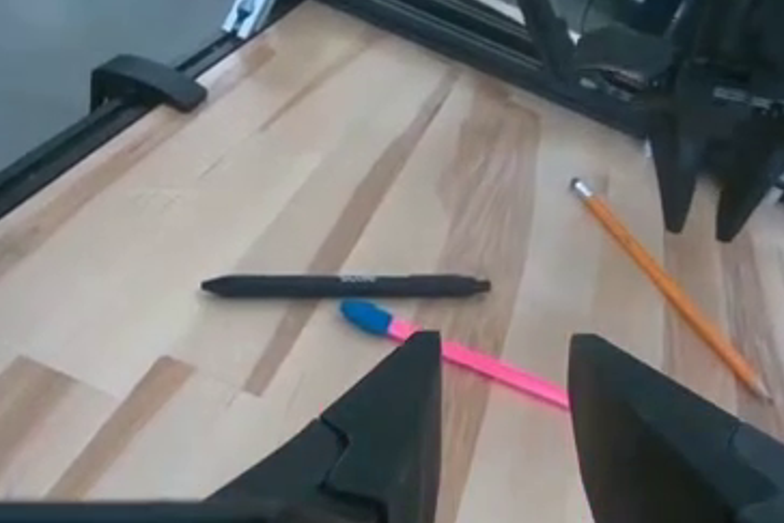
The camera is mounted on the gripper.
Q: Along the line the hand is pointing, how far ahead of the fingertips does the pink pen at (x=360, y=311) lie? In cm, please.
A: 19.7
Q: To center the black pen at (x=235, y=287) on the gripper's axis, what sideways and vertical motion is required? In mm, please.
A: left by 103; down by 74
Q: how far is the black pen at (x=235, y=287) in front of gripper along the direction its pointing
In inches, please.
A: 7.5
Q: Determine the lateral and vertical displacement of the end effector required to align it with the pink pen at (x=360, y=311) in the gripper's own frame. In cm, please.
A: left by 4.8; down by 8.9
